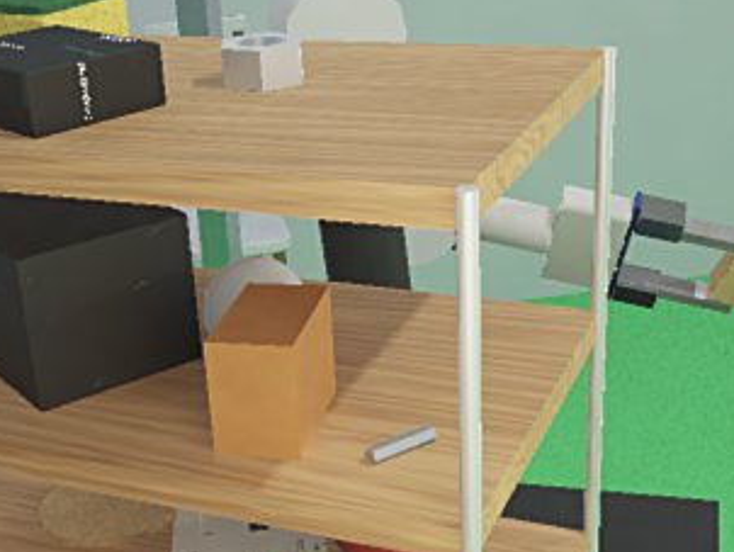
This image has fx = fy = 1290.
measured depth of the box seen at x=66, y=290: 63.4 cm
closer to camera (the sponge seen at x=15, y=10 vs the spot at pixel x=15, y=86): the spot at pixel x=15, y=86
measured depth of the nut seen at x=261, y=64: 62.2 cm
the spot at pixel x=110, y=531 camera depth: 80.2 cm
the spot at pixel x=96, y=390 depth estimate: 66.0 cm
